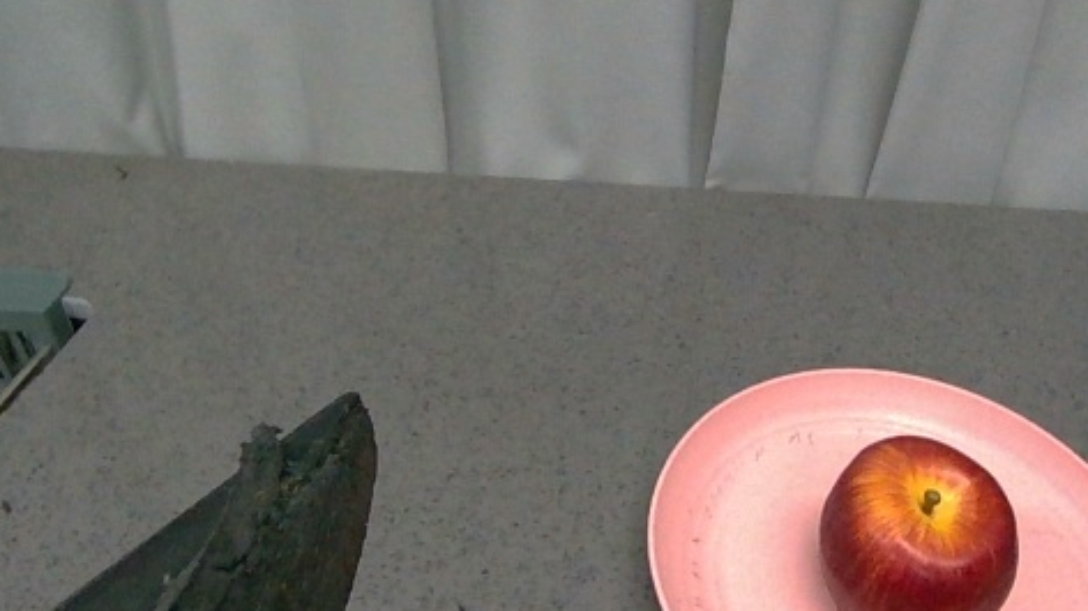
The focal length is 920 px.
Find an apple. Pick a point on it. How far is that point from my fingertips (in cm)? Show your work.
Where the fingertips would meet: pixel (757, 427), depth: about 10.2 cm
Apple: pixel (920, 545), depth: about 34.7 cm
Ahead = object depth - fingertip depth = 34.7 - 10.2 = 24.5 cm
Right of the fingertips: about 8.7 cm
Down from the fingertips: about 8.9 cm
Total distance = sqrt(ahead^2 + right^2 + down^2) = sqrt(24.5^2 + 8.7^2 + 8.9^2) = 27.5 cm
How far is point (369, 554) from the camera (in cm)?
41.1
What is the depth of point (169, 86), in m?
0.678
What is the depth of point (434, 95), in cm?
67.0
